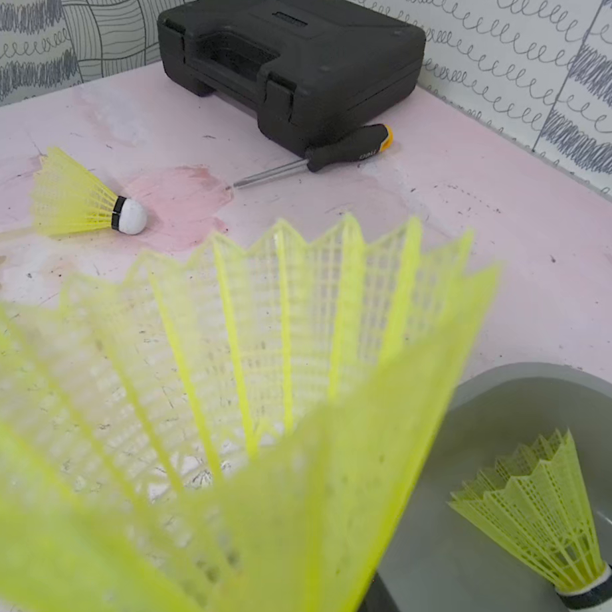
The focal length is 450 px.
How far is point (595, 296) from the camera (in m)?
0.334
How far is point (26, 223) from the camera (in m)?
0.374
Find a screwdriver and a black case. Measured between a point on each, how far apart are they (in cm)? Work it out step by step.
Screwdriver: pixel (327, 155), depth: about 41.3 cm
Black case: pixel (293, 58), depth: about 41.5 cm
Difference in the image plane: about 9.1 cm
Depth difference = 41.5 - 41.3 = 0.2 cm
Distance = sqrt(difference in the image plane^2 + depth difference^2) = sqrt(9.1^2 + 0.2^2) = 9.1 cm
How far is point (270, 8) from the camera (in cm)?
48.6
